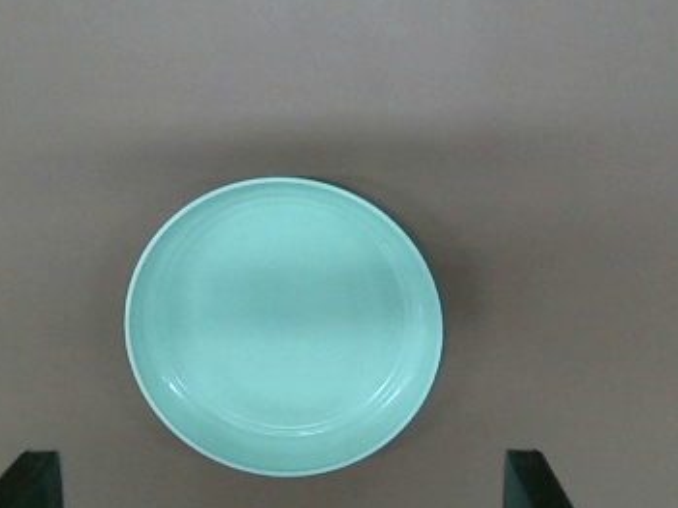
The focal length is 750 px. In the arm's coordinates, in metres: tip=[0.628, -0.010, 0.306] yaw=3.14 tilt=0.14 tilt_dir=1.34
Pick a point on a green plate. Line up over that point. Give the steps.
Green plate: at (284, 311)
Spot straight below the gripper: (331, 172)
Gap right in the picture ≈ -0.032 m
Gap up in the picture ≈ -0.089 m
Picture right, in the arm's axes = (cos(yaw), sin(yaw)) = (cos(3.14), sin(3.14)) = (-1.000, 0.002)
Picture up, in the arm's axes = (-sin(yaw), cos(yaw)) = (-0.002, -1.000)
Move = gap right · picture right + gap up · picture up = -0.032 · (-1.000, 0.002) + (-0.089) · (-0.002, -1.000) = (0.032, 0.089) m
Goal = tip + move = (0.628, -0.010) + (0.032, 0.089) = (0.660, 0.079) m
Length of the move = √(0.032² + 0.089²) = 0.095 m
Lined up before the move (within 0.02 m)? 0.095 ≥ 0.02, so no
